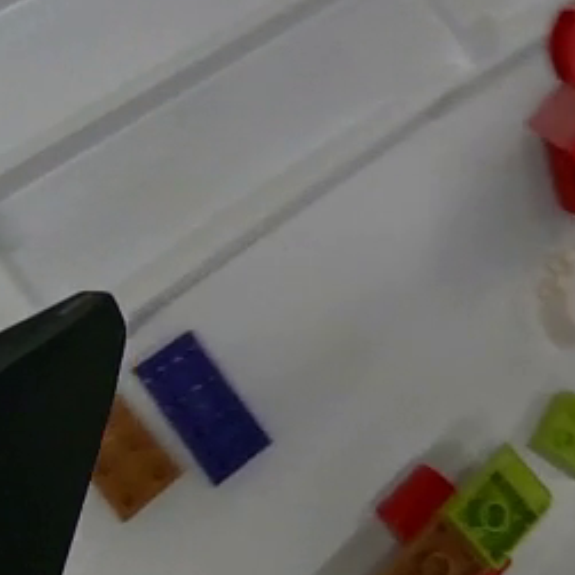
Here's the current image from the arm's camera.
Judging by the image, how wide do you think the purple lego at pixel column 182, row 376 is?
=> roughly 2.9 cm
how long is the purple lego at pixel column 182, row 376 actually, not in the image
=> roughly 6.2 cm
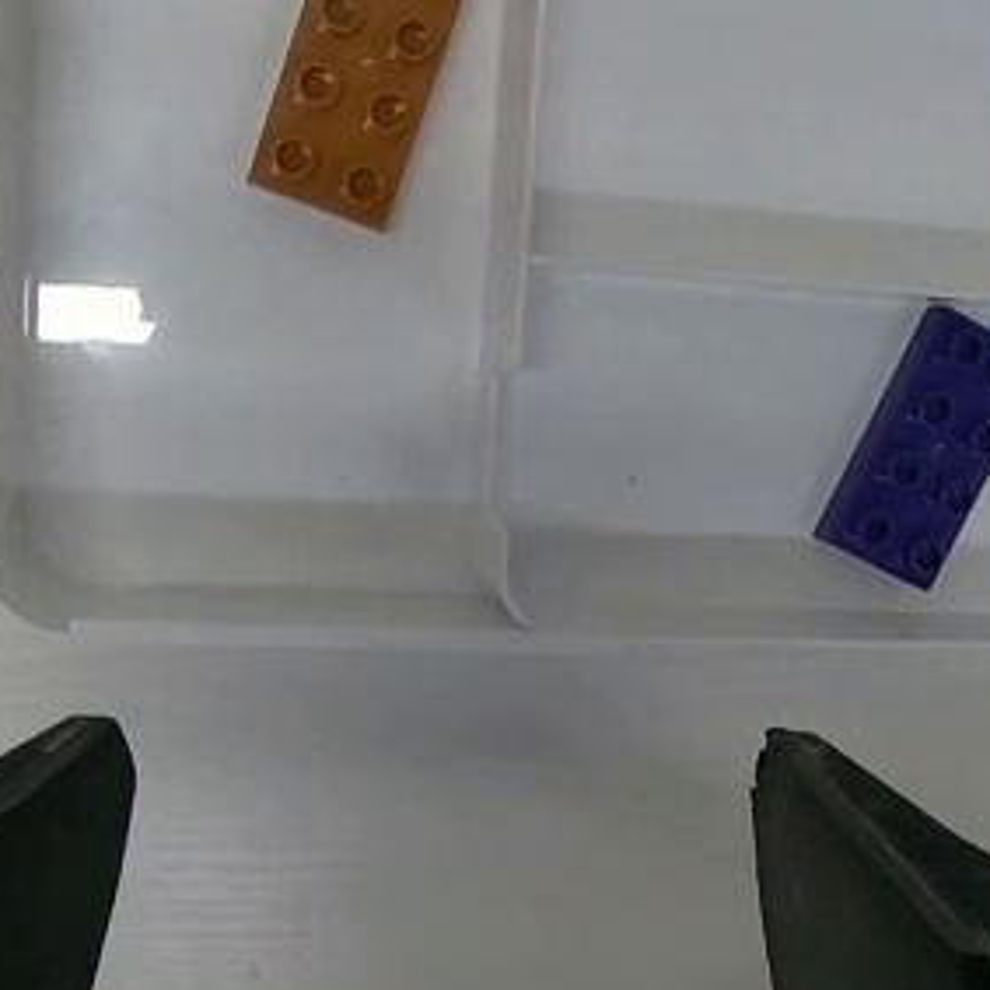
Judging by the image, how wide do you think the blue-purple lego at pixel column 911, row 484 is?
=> roughly 3.2 cm
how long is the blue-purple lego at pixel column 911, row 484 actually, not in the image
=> roughly 6.1 cm
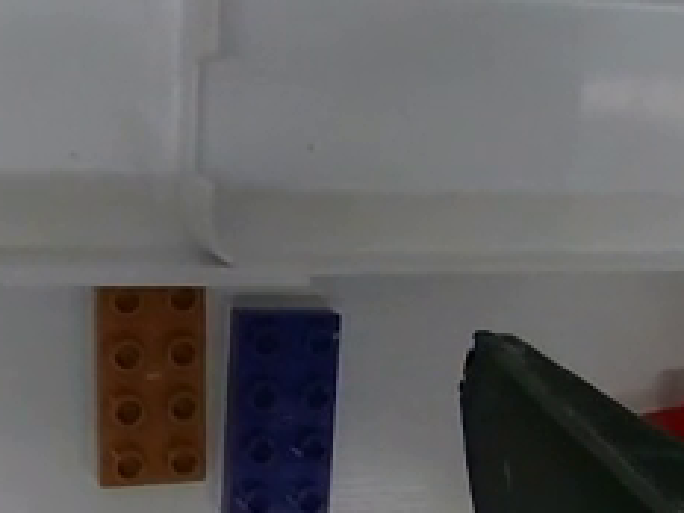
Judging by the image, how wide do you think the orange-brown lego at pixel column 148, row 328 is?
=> roughly 3.1 cm
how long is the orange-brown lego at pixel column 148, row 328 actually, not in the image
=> roughly 5.6 cm
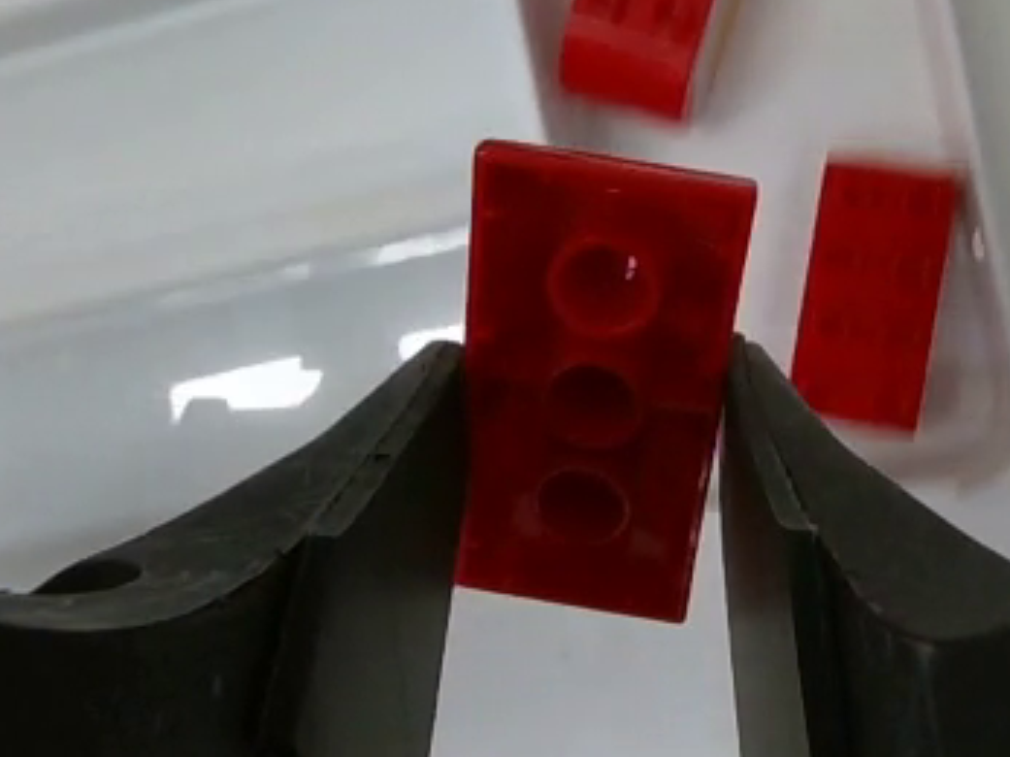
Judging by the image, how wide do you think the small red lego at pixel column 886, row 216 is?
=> roughly 3.0 cm
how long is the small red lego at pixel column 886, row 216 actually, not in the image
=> roughly 6.0 cm
